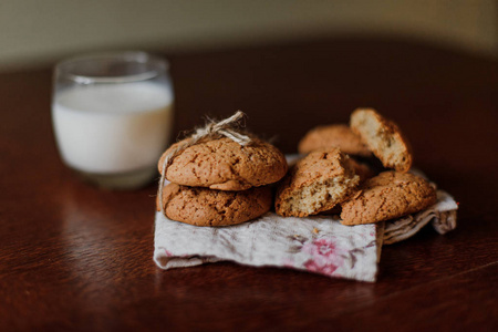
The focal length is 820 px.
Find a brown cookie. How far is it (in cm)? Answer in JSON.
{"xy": [226, 165], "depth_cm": 42.8}
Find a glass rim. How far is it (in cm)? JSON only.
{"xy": [113, 56], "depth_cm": 56.8}
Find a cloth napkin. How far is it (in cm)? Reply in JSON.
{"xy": [296, 241], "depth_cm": 42.9}
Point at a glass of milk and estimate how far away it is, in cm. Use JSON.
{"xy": [113, 116], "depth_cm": 51.8}
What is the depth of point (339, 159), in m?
0.44
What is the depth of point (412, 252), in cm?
43.7
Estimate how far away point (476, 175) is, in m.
0.54
